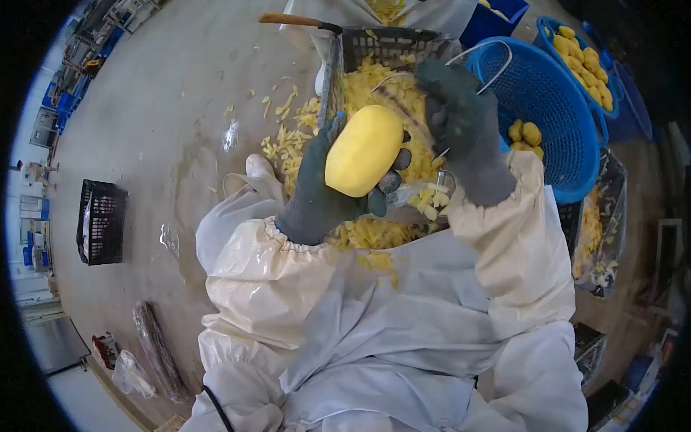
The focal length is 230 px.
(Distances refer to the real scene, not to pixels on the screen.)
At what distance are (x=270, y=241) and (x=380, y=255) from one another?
38.5 centimetres

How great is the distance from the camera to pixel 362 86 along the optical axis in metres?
0.621

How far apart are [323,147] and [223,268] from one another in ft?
0.610

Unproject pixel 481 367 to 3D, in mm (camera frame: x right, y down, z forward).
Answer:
(250, 281, 296)

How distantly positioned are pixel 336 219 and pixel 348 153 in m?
0.079

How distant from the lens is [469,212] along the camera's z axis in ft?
0.718

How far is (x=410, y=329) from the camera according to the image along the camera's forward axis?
13.11 inches

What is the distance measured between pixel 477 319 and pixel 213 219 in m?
0.442

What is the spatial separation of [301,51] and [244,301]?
972 mm

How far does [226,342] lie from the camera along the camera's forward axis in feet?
0.719

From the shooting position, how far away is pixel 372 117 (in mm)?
204

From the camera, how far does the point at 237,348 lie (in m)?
0.220

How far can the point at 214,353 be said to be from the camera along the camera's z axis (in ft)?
0.695

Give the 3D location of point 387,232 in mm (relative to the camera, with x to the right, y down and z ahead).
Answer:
(130, 51, 694)

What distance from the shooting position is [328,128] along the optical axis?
0.222 metres

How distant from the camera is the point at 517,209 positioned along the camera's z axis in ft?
0.518

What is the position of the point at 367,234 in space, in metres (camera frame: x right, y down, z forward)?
(0.067, 0.058, 0.700)

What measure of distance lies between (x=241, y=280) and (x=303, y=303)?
0.270 ft
